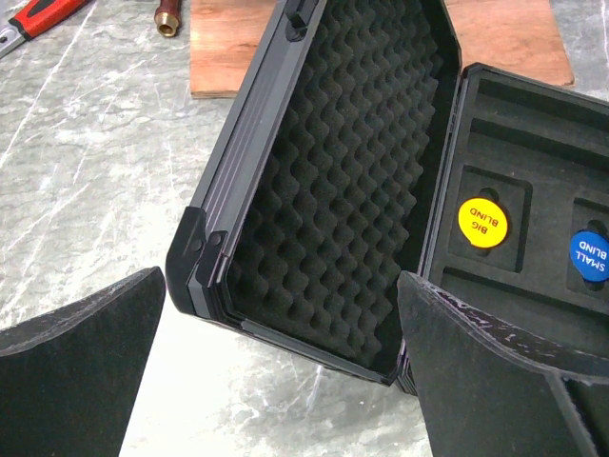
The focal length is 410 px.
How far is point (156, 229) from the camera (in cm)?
39.7
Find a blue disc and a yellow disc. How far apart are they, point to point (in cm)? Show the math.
Blue disc: pixel (593, 255), depth ≈ 38.0 cm
Yellow disc: pixel (482, 222), depth ≈ 38.3 cm
Difference in the image plane ≈ 10.7 cm
Depth difference = 38.3 − 38.0 = 0.3 cm
Straight-line distance = √(difference in the image plane² + depth difference²) = √(10.7² + 0.3²) = 10.7 cm
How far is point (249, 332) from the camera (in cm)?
18.8
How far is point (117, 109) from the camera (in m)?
0.434
